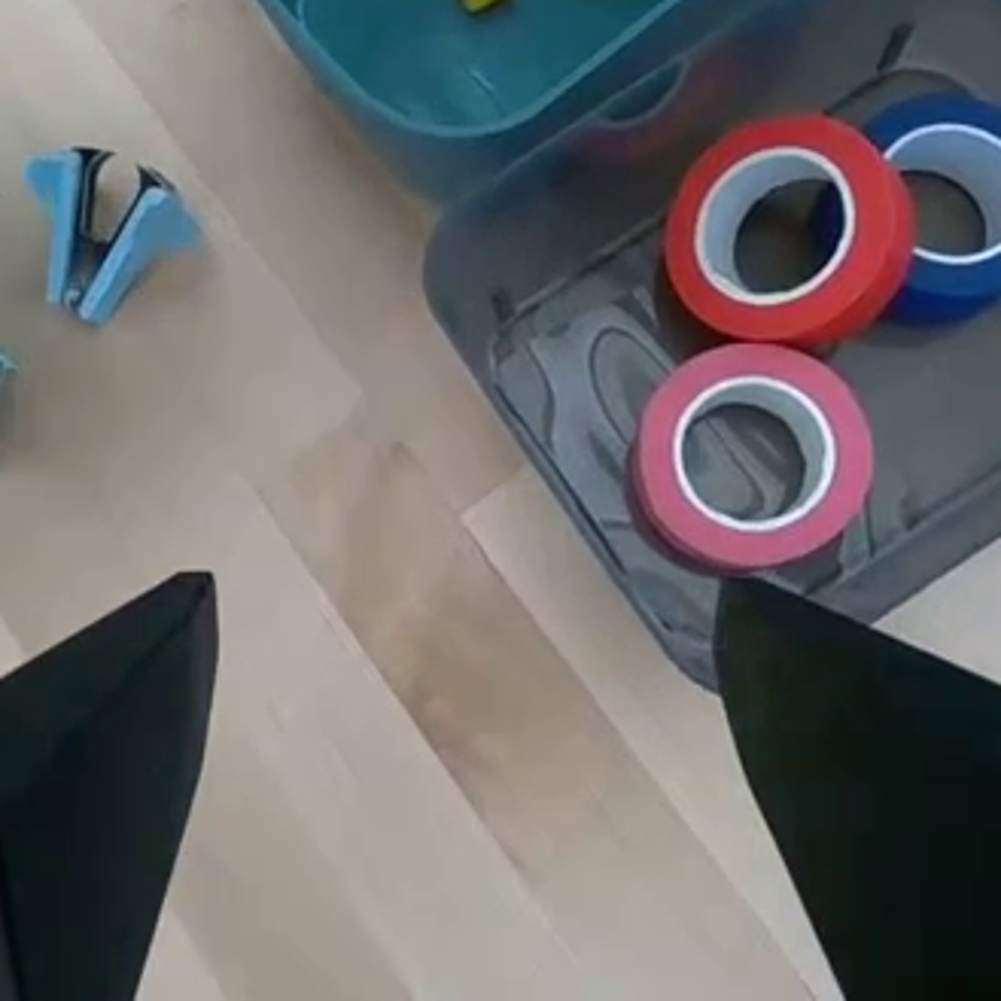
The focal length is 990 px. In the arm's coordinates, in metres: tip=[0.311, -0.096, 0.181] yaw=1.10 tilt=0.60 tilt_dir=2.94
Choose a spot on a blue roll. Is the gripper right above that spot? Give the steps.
Blue roll: at (956, 138)
Where the gripper would land: (538, 651)
Offset right in the image ≈ 0.123 m
Offset up in the image ≈ 0.144 m
Image right, in the arm's axes = (cos(yaw), sin(yaw)) = (cos(1.10), sin(1.10)) = (0.454, 0.891)
Image up, in the arm's axes = (-sin(yaw), cos(yaw)) = (-0.891, 0.454)
Move = offset right × image right + offset up × image up = 0.123 × (0.454, 0.891) + 0.144 × (-0.891, 0.454) = (-0.072, 0.175) m
New position = tip + move = (0.311, -0.096) + (-0.072, 0.175) = (0.239, 0.079) m
Length of the move = √((-0.072)² + 0.175²) = 0.189 m
Lined up (within 0.02 m)? 0.189 ≥ 0.02, so no
